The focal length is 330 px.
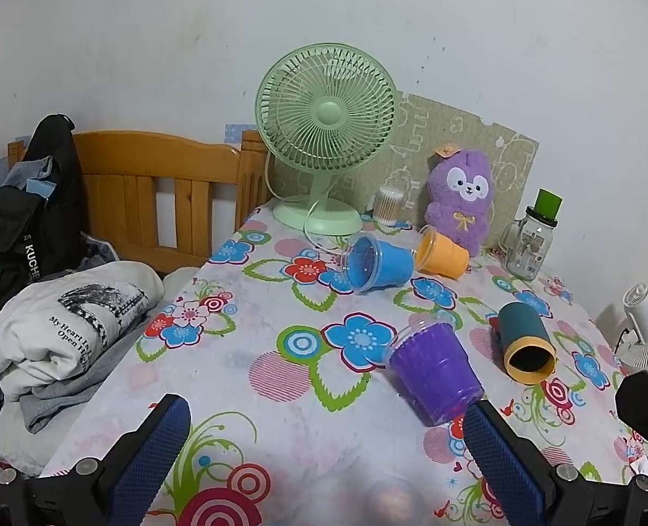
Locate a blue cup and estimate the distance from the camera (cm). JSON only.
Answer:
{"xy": [380, 263], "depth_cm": 40.0}

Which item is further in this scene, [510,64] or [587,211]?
[587,211]

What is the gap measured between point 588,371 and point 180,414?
52.4 cm

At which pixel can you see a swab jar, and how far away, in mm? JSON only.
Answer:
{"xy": [388, 206], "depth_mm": 671}

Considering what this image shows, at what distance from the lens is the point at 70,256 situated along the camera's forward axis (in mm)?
668

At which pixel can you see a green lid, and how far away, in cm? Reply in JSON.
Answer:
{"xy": [548, 203], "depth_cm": 52.5}

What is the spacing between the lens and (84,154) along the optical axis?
68.4 cm

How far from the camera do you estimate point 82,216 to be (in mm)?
765

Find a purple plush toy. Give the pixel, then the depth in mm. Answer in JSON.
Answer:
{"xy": [463, 198], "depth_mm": 592}

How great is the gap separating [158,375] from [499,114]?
2.472ft

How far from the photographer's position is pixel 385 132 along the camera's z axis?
1.597 feet

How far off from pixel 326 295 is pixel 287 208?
0.863 feet

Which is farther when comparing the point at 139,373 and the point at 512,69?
the point at 512,69

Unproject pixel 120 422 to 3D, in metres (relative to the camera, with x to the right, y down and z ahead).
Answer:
(-0.162, 0.120, 0.200)

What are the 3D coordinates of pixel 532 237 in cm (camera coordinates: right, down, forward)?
(40.9, -6.2, 55.7)

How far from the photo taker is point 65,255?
2.132 ft

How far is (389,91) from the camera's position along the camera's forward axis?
17.73 inches

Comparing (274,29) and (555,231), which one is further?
(555,231)

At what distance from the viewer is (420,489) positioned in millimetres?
197

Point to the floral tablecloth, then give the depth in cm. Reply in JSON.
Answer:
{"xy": [300, 443], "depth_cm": 22.3}

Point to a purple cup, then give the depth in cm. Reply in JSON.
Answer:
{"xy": [434, 374], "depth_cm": 24.9}

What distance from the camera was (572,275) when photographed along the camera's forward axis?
0.71 m

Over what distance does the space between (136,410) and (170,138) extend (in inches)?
25.05
